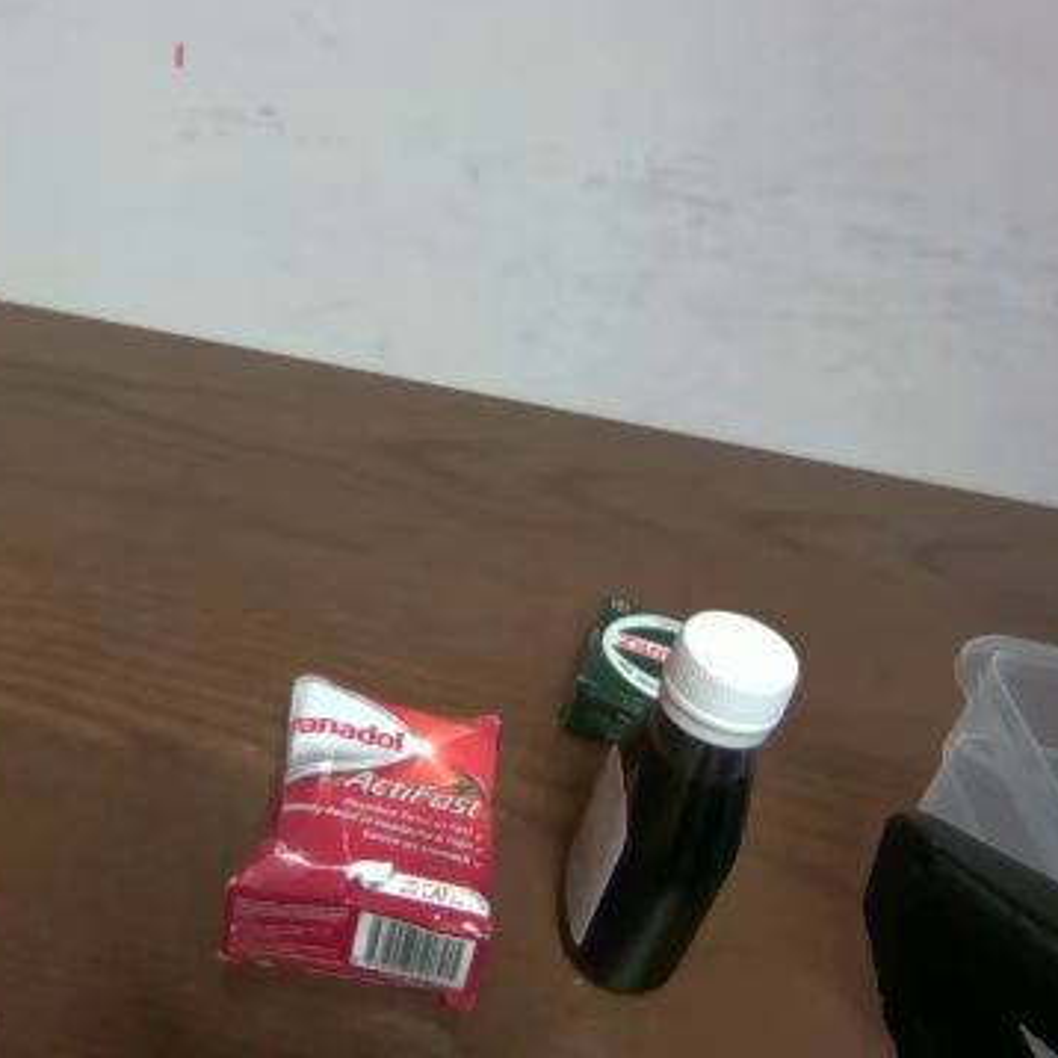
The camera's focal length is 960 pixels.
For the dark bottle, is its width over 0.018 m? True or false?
True
